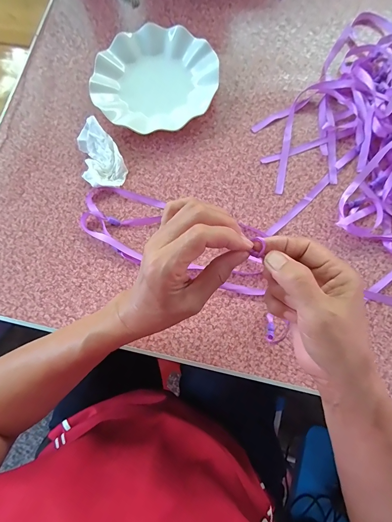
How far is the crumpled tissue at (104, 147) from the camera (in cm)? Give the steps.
Edge pixels: (87, 118), (119, 186)
Real size ≈ 10.8 cm
Size in pixels = √((119 − 87)² + (186 − 118)²) = 75 px
Focal length ≈ 290 px
Depth = focal length × real size / size in pixels = 290 × 10.8 / 75 = 41.8 cm
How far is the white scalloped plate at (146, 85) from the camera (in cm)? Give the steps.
Edge pixels: (89, 79), (218, 79)
Real size ≈ 19.7 cm
Size in pixels = 218 − 89 = 129 px
Depth = focal length × real size / size in pixels = 290 × 19.7 / 129 = 44.3 cm
